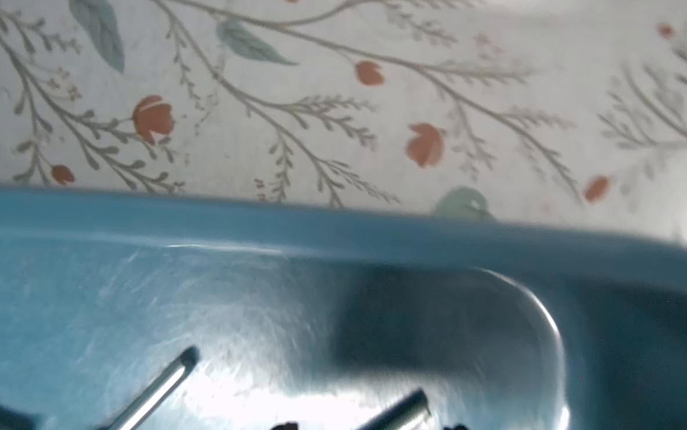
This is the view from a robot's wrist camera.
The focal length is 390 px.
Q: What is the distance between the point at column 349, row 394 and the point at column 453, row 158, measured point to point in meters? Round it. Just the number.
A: 0.07
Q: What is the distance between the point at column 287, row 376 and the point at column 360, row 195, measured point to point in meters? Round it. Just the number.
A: 0.06
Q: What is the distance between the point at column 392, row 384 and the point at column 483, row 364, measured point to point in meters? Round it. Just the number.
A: 0.03
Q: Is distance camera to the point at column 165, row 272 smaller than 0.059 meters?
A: No
